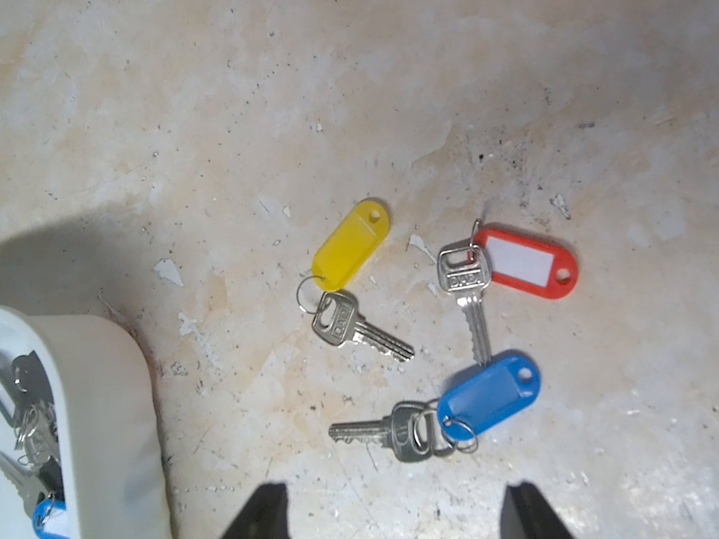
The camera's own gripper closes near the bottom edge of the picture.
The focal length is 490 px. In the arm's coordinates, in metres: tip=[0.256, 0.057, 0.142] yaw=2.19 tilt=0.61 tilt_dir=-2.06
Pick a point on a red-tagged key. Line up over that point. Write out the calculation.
Red-tagged key: pixel (530, 266)
Where the gripper would land: (463, 379)
Offset right in the picture ~ 0.029 m
Offset up in the picture ~ 0.047 m
Picture right, in the arm's axes = (cos(yaw), sin(yaw)) = (cos(2.19), sin(2.19)) = (-0.580, 0.814)
Picture up, in the arm's axes = (-sin(yaw), cos(yaw)) = (-0.814, -0.580)
Move = offset right * picture right + offset up * picture up = 0.029 * (-0.580, 0.814) + 0.047 * (-0.814, -0.580) = (-0.055, -0.004) m
Target = tip + move = (0.256, 0.057) + (-0.055, -0.004) = (0.201, 0.053) m
Length of the move = sqrt((-0.055)**2 + (-0.004)**2) = 0.055 m
Already lined up (within 0.02 m)? 0.055 >= 0.02, so no
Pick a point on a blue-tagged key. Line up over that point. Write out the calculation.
Blue-tagged key: pixel (497, 393)
Where the gripper would land: (463, 379)
Offset right in the picture ~ 0.015 m
Offset up in the picture ~ -0.005 m
Picture right, in the arm's axes = (cos(yaw), sin(yaw)) = (cos(2.19), sin(2.19)) = (-0.580, 0.814)
Picture up, in the arm's axes = (-sin(yaw), cos(yaw)) = (-0.814, -0.580)
Move = offset right * picture right + offset up * picture up = 0.015 * (-0.580, 0.814) + (-0.005) * (-0.814, -0.580) = (-0.005, 0.015) m
Target = tip + move = (0.256, 0.057) + (-0.005, 0.015) = (0.251, 0.072) m
Length of the move = sqrt((-0.005)**2 + 0.015**2) = 0.016 m
Already lined up (within 0.02 m)? 0.016 < 0.02, so yes
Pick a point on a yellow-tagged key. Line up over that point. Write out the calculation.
Yellow-tagged key: pixel (361, 233)
Where the gripper would land: (463, 379)
Offset right in the picture ~ -0.049 m
Offset up in the picture ~ 0.062 m
Picture right, in the arm's axes = (cos(yaw), sin(yaw)) = (cos(2.19), sin(2.19)) = (-0.580, 0.814)
Picture up, in the arm's axes = (-sin(yaw), cos(yaw)) = (-0.814, -0.580)
Move = offset right * picture right + offset up * picture up = -0.049 * (-0.580, 0.814) + 0.062 * (-0.814, -0.580) = (-0.022, -0.076) m
Target = tip + move = (0.256, 0.057) + (-0.022, -0.076) = (0.234, -0.019) m
Length of the move = sqrt((-0.022)**2 + (-0.076)**2) = 0.079 m
Already lined up (within 0.02 m)? 0.079 >= 0.02, so no
